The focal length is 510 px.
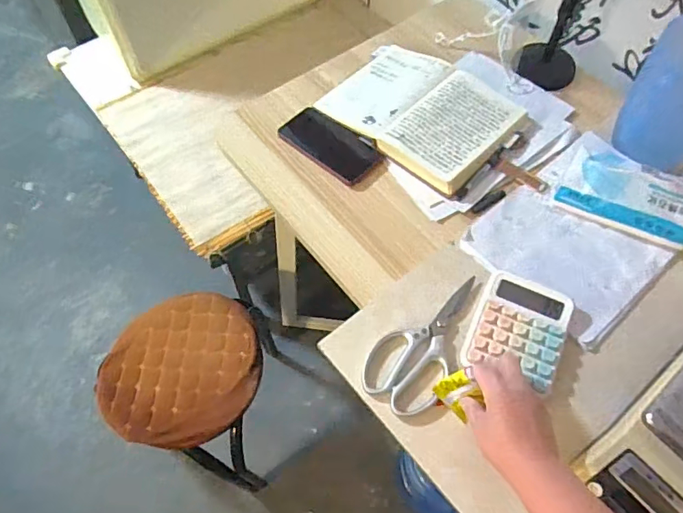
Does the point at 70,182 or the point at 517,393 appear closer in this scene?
the point at 517,393

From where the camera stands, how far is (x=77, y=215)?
1714mm

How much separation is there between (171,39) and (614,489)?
1353 millimetres

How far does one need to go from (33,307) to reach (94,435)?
472mm

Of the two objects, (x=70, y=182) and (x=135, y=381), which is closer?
(x=135, y=381)

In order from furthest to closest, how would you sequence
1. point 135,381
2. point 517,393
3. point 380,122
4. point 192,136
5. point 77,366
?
point 77,366
point 192,136
point 135,381
point 380,122
point 517,393

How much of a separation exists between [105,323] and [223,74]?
792 mm

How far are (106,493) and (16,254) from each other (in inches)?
32.79

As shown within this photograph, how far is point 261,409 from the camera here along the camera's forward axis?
1.339 m

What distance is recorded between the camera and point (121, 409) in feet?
2.998

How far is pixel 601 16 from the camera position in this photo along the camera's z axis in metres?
0.951

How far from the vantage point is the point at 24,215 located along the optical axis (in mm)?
1734

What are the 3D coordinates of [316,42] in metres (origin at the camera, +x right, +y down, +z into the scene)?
(-0.071, -0.605, 1.438)

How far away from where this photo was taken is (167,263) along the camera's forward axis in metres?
1.614

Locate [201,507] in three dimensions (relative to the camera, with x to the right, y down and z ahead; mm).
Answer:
(-344, 619, 1254)

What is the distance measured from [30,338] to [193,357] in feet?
2.631

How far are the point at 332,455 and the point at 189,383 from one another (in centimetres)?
48.9

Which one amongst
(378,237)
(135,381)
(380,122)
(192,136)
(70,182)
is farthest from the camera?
(70,182)

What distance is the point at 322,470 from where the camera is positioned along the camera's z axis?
125.5cm

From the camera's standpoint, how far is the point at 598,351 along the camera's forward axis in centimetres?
62.3

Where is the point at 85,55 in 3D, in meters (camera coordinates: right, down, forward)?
(-0.715, -0.560, 1.421)

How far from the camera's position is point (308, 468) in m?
1.257

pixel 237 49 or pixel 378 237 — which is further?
pixel 237 49
